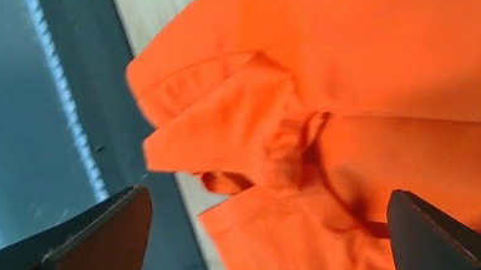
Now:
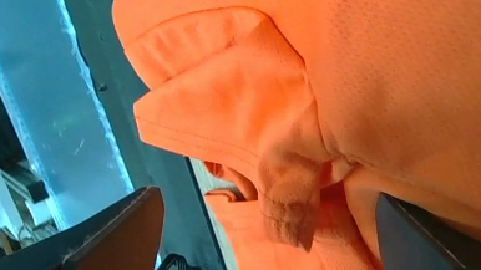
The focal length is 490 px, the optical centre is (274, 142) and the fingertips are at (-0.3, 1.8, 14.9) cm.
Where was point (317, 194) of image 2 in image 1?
[300, 153]
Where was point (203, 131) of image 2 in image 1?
[205, 146]
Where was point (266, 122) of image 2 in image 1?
[257, 123]
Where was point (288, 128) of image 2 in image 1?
[276, 116]
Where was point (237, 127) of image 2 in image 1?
[233, 135]
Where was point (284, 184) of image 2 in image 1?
[279, 146]
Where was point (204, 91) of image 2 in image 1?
[208, 112]
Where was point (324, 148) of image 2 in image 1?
[305, 111]
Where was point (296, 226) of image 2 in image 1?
[288, 172]
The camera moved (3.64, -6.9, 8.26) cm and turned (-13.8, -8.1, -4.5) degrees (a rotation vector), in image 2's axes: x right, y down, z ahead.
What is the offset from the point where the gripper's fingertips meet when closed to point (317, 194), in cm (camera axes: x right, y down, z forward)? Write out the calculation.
In image 1: (300, 153)
Lens distortion: small
Corrected for the turn = (300, 153) rotated by (13.8, 8.1, 4.5) degrees = (376, 37)
Parallax in y = 37 - 194 = -157 px
Pixels from centre = 37 - 142 = -105 px
Depth = (focal length * move down - pixels from centre * move ahead) / parallax = (490 * (-6.9) - (-105) * 8.26) / (-157) = (-3381 - (-867.3)) / (-157) = -2513.7 / (-157) = 16.0 cm
Right of the camera = (x - centre x) * depth / focal length = (317 - 274) * 16.0 / 490 = 1.4 cm
Down from the camera = (y - centre y) * depth / focal length = (194 - 142) * 16.0 / 490 = 1.7 cm
From the fingertips = (right, down, depth) - fingertips = (1.4, 1.7, 16.0) - (-0.3, 1.8, 14.9) = (1.7, -0.1, 1.1) cm
Between the fingers? maybe
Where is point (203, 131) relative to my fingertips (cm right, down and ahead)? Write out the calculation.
In image 1: (205, 146)
Lens distortion: small
Corrected for the turn = (205, 146) rotated by (13.8, 8.1, 4.5) degrees = (279, 24)
Parallax in y = 24 - 131 = -107 px
Pixels from centre = 24 - 142 = -118 px
Depth = (focal length * move down - pixels from centre * move ahead) / parallax = (490 * (-6.9) - (-118) * 8.26) / (-107) = (-3381 - (-974.68)) / (-107) = -2406.32 / (-107) = 22.5 cm
Right of the camera = (x - centre x) * depth / focal length = (203 - 274) * 22.5 / 490 = -3.3 cm
Down from the camera = (y - centre y) * depth / focal length = (131 - 142) * 22.5 / 490 = -0.5 cm
From the fingertips = (right, down, depth) - fingertips = (-3.3, -0.5, 22.5) - (-0.3, 1.8, 14.9) = (-3.0, -2.3, 7.6) cm
Between the fingers? no
